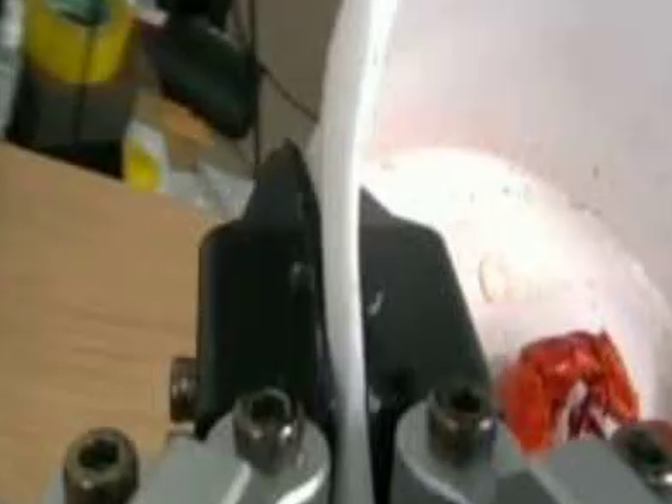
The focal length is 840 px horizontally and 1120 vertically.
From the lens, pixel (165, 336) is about 63.1cm away.
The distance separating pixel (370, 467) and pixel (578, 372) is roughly 12.2cm.
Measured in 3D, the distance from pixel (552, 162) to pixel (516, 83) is 2.4cm.
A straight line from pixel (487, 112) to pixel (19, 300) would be 44.6cm long.
